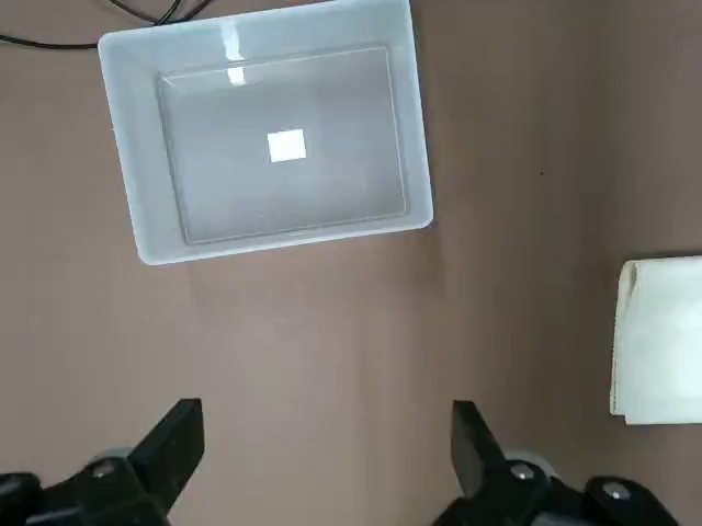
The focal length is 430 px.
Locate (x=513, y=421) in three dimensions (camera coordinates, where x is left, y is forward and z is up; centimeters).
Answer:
(-22.2, 58.4, -21.0)

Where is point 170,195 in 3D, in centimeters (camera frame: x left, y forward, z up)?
(23.2, 54.0, 9.4)

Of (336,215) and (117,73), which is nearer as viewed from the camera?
(117,73)

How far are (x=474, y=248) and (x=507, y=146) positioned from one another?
0.136m

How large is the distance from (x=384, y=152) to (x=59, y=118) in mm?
415

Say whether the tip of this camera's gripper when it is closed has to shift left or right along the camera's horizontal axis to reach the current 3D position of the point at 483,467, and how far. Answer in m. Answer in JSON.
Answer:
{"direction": "right", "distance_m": 0.041}

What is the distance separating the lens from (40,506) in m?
0.093

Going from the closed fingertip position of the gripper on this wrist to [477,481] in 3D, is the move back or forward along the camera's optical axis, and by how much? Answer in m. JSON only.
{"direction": "back", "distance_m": 0.048}

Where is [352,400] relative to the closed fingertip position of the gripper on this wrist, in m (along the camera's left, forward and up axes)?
(-0.008, 0.424, -0.129)

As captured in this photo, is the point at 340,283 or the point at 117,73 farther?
the point at 340,283

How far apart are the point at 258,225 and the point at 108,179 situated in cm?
20.1

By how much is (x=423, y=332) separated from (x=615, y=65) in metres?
0.417

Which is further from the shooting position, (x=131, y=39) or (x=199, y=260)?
(x=199, y=260)

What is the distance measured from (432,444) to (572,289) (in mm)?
282

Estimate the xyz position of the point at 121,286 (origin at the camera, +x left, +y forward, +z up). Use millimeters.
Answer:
(307, 561, -23)

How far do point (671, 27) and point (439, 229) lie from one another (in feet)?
1.236

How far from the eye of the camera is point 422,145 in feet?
1.468

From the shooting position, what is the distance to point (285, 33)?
47.4 cm

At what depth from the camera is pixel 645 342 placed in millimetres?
558

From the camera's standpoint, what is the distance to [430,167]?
0.545 metres

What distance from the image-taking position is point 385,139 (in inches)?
21.46

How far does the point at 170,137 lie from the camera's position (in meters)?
0.544

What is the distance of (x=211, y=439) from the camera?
23.06 inches

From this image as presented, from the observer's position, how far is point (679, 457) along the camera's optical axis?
0.590m

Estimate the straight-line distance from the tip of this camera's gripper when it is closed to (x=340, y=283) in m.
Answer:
0.407
